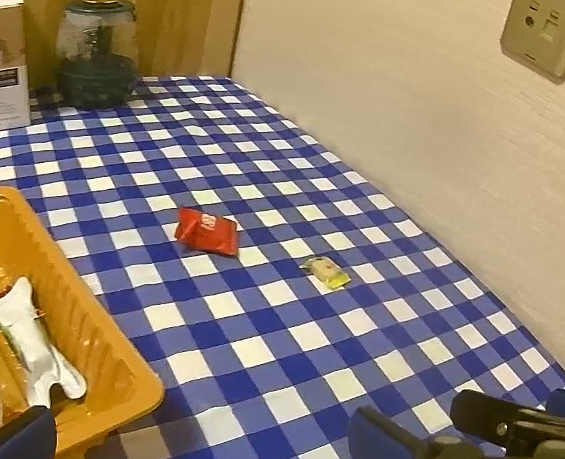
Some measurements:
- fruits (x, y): Fruits not found
- the surface at (11, 68) vs the small yellow sweet nearer camera: The small yellow sweet
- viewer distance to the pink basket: Not found
- depth at the tablecloth at (284, 336): 41.5 cm
- orange tray in view: YES
- range to the surface at (319, 299): 46.6 cm
- the red packet at (207, 231) ↔ the surface at (551, 21) distance: 41.2 cm
